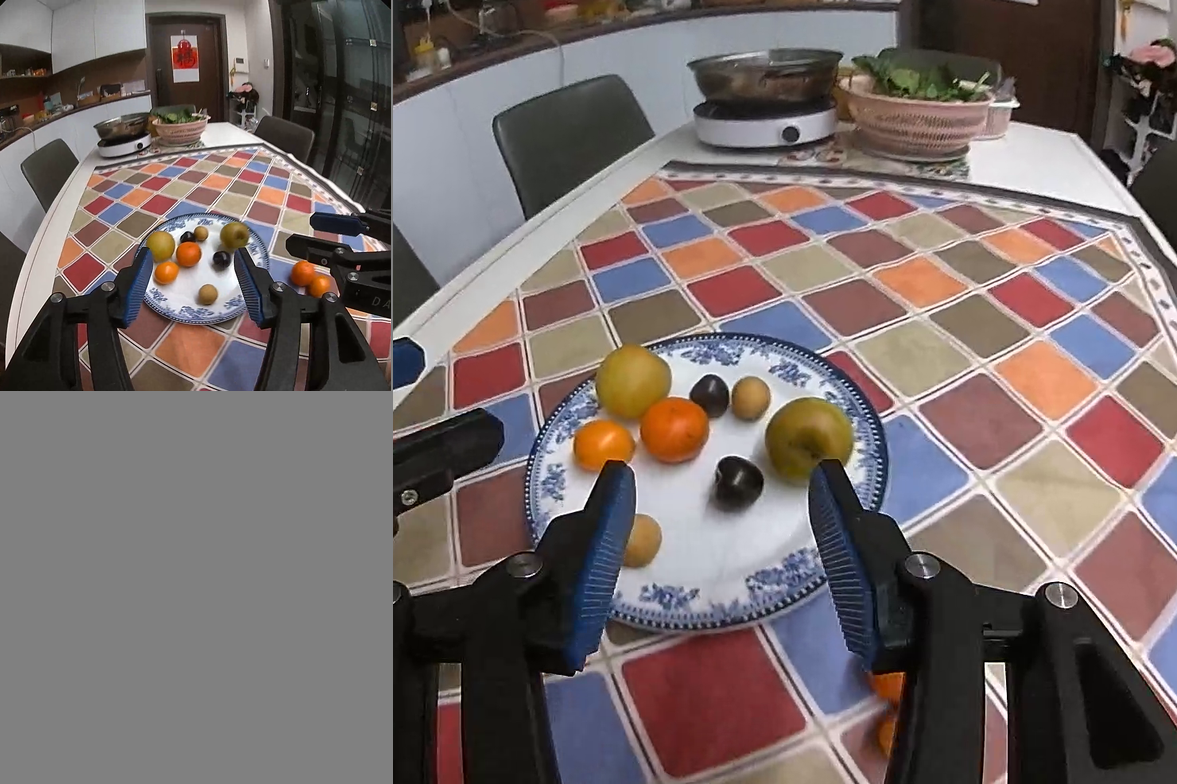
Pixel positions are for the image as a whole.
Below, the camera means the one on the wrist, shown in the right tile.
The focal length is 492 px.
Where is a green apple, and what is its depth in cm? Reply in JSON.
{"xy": [808, 438], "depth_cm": 24.6}
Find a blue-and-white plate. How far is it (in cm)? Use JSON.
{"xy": [714, 617], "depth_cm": 20.1}
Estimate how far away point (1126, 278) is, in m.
0.386
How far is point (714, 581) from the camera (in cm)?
22.2
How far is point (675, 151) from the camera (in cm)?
79.9
